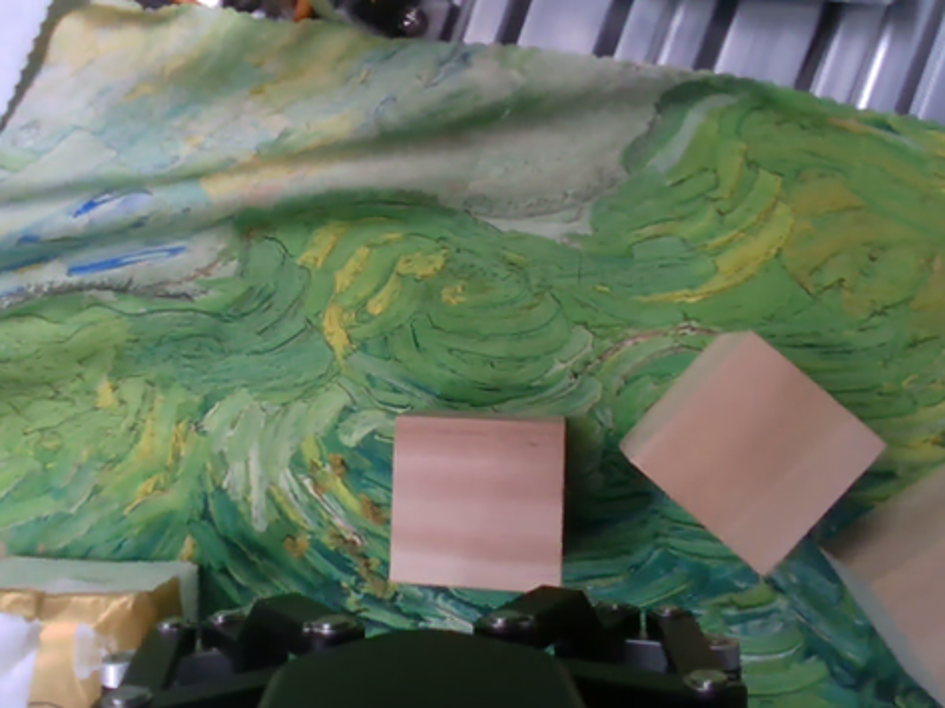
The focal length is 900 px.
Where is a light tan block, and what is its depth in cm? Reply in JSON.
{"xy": [750, 445], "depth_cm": 30.3}
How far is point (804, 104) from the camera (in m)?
0.36
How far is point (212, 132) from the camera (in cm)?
38.8
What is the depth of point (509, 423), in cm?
31.3
